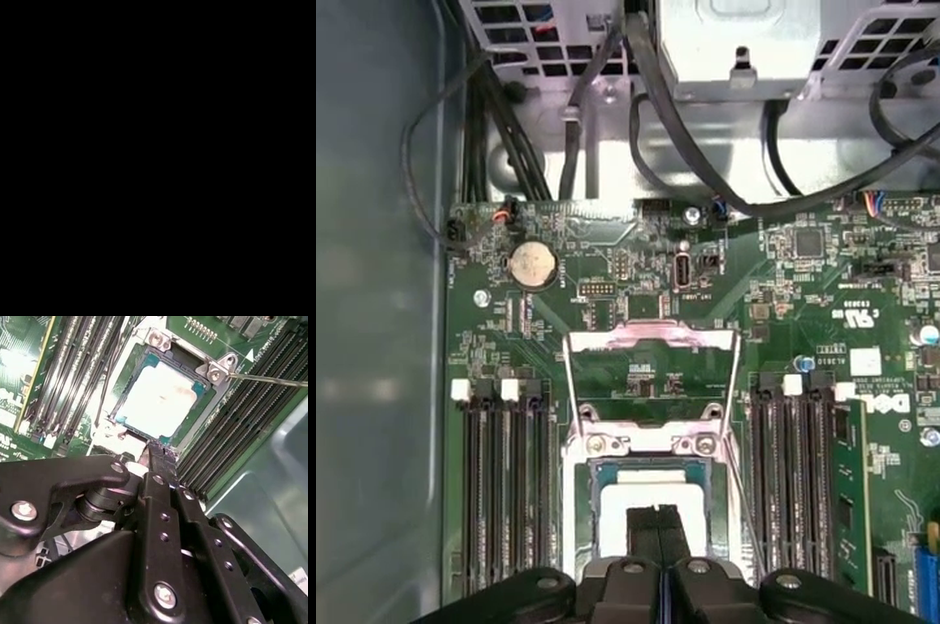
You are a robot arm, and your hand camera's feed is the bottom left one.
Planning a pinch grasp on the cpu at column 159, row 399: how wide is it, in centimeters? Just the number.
4.2
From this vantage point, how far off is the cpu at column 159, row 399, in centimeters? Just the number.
19.1
